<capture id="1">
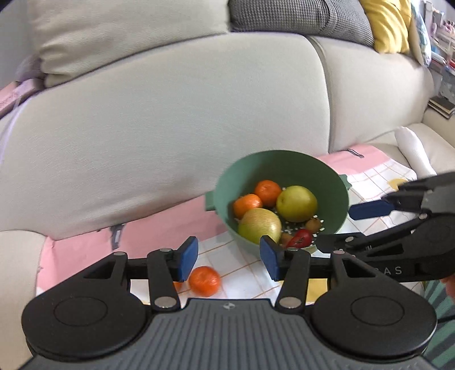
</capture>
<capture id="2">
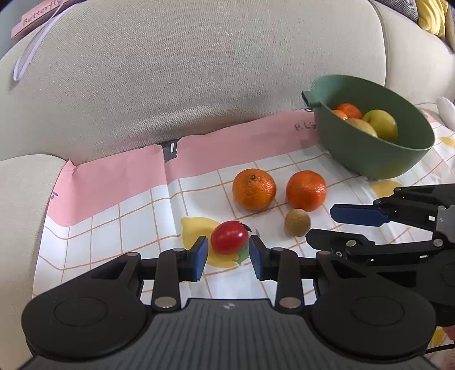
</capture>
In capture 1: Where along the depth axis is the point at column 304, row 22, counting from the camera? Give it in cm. Depth: 37.1 centimetres.
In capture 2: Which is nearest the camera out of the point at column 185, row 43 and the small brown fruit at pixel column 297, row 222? The small brown fruit at pixel column 297, row 222, I think.
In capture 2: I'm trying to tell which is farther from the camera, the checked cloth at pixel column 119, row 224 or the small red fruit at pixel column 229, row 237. The checked cloth.
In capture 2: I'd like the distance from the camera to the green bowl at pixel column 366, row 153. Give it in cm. It's about 19.9 centimetres away.
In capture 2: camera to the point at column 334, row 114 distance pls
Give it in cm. It's roughly 20.2 centimetres from the lens.
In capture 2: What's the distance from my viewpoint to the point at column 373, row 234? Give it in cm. 19.6 centimetres, roughly.
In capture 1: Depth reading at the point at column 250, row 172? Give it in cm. 37.3 centimetres.
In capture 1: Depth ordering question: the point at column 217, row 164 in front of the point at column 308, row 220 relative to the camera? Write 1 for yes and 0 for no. 0
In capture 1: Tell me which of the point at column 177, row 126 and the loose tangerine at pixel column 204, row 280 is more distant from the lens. My answer is the point at column 177, row 126.
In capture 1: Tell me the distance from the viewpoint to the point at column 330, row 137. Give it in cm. The depth is 50.8 centimetres.
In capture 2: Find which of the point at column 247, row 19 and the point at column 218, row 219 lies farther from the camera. It's the point at column 247, row 19.
